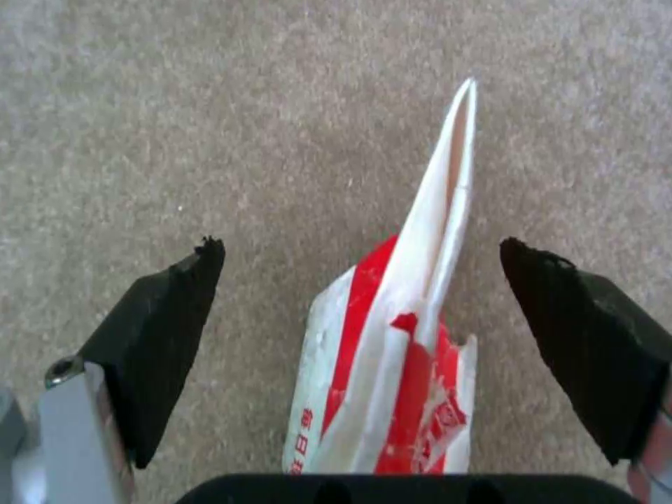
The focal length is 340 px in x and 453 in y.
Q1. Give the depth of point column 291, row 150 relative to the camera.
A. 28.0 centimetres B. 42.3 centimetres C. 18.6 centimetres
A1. C

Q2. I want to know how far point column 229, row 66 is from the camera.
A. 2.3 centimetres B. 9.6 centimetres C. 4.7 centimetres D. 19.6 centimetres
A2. D

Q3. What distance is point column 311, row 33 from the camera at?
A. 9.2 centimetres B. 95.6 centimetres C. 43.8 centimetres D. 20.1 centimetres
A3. D

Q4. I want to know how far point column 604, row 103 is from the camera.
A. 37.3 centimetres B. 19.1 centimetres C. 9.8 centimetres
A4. B

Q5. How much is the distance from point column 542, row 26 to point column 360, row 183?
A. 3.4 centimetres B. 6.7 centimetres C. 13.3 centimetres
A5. C

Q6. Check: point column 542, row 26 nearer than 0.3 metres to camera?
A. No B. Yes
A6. B

